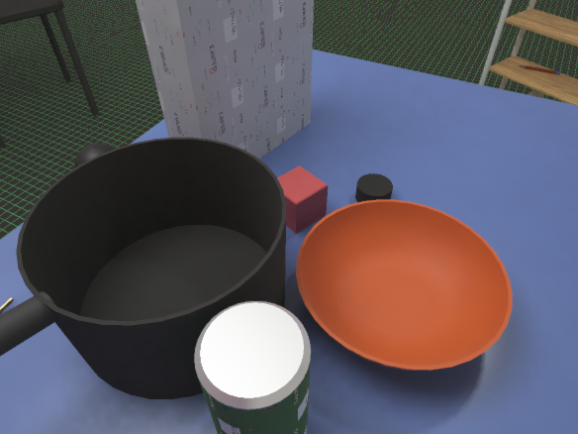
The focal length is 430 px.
* **the bowl located at (404, 284) z distance from camera (cm):** 41.7
* **proximity winner the surface at (474, 222) vs the can located at (255, 377):** can located at (255, 377)
* **nearer item, the surface at (226, 398) vs the block located at (303, 198):** surface at (226, 398)
